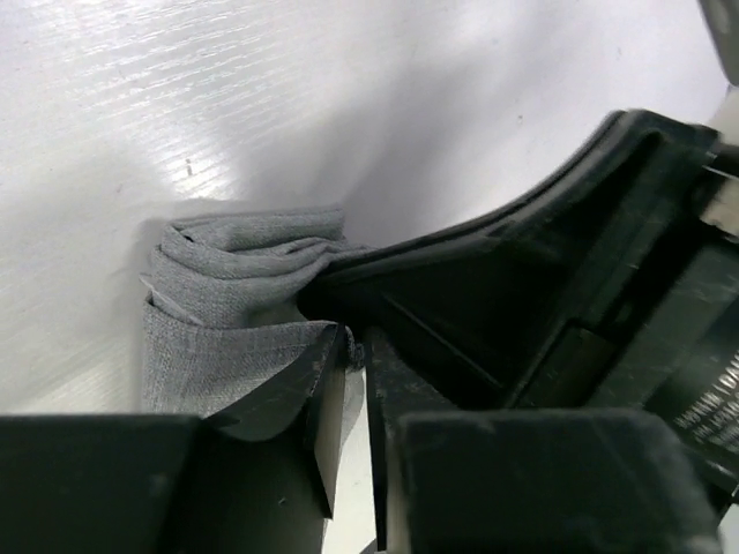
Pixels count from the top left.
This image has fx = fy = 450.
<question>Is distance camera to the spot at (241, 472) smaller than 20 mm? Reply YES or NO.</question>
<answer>NO</answer>
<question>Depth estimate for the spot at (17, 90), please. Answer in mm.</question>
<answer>About 106 mm</answer>
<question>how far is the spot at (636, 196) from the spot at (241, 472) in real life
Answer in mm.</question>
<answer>About 94 mm</answer>
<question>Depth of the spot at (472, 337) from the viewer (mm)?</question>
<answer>About 133 mm</answer>
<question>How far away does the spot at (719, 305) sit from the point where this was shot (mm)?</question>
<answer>About 92 mm</answer>
